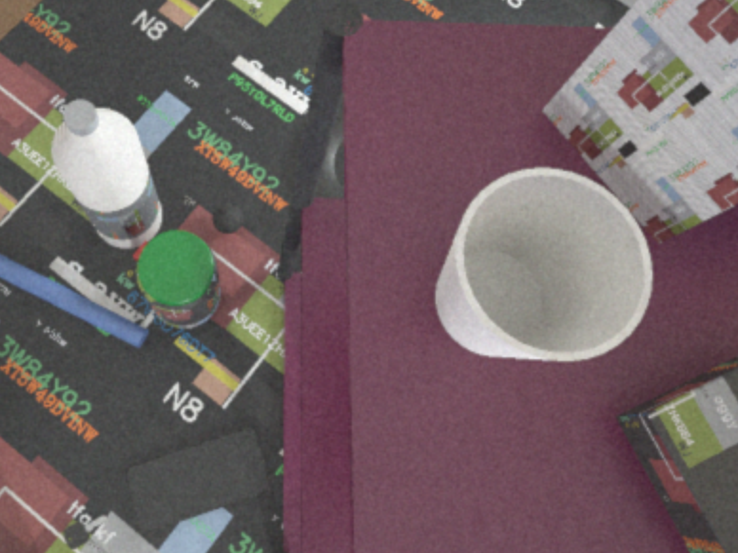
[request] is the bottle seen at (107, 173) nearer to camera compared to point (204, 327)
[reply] Yep.
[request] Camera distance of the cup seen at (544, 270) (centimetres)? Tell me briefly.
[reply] The estimated depth of the cup seen at (544, 270) from the camera is 36.9 centimetres.
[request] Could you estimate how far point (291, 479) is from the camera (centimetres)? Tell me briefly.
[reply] Point (291, 479) sits 91.5 centimetres from the camera.
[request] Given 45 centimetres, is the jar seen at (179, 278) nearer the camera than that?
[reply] Nope.
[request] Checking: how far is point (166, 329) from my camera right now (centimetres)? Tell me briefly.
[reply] The z-distance from the camera to point (166, 329) is 93.9 centimetres.
